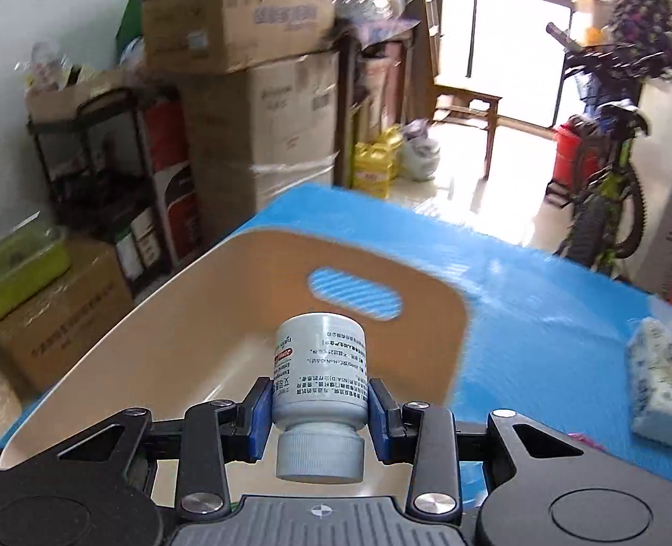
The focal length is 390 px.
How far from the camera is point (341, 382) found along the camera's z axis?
0.380 ft

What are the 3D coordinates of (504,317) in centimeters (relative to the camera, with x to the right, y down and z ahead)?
(19.6, 4.9, 42.9)

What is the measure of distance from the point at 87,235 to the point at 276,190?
1.860ft

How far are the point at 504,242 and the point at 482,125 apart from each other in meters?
1.66

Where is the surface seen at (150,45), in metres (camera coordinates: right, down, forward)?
(-0.441, -0.564, 0.772)

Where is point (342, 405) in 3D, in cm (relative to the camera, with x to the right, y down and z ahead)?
(0.2, 3.9, 11.1)

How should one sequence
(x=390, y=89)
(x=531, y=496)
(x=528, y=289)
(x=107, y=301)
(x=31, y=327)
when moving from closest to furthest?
1. (x=531, y=496)
2. (x=528, y=289)
3. (x=31, y=327)
4. (x=107, y=301)
5. (x=390, y=89)

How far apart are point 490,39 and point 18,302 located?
3.22m

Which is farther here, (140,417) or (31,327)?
(31,327)

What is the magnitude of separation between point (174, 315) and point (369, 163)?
1.31 meters

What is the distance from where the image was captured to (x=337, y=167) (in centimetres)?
136.9

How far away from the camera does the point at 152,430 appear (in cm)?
8.1

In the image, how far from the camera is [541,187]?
6.313ft

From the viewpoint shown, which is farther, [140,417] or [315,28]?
[315,28]

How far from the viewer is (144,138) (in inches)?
37.22

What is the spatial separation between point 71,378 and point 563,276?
1.889ft

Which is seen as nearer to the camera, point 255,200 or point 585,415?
point 585,415

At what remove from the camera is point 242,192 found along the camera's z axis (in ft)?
3.37

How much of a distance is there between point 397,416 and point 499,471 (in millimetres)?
34

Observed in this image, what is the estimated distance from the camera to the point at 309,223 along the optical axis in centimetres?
57.5

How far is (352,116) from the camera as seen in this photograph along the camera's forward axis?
146.8cm

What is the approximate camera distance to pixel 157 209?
3.558 feet

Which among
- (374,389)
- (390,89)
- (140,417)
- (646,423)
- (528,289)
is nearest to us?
(140,417)
